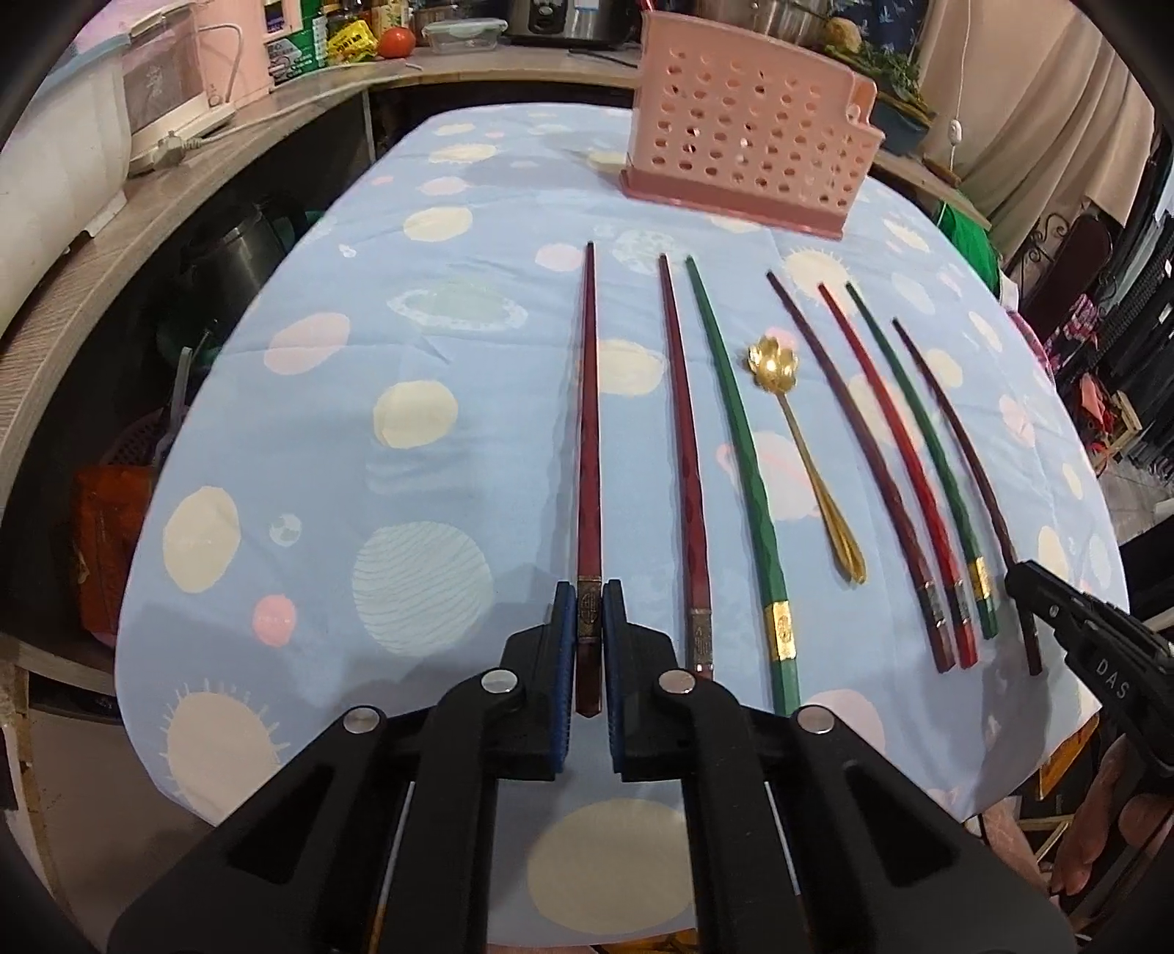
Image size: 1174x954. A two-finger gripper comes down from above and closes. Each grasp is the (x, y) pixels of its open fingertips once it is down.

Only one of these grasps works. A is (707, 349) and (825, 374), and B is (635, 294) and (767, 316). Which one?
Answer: A

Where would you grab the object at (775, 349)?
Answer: [[735, 360], [803, 371]]

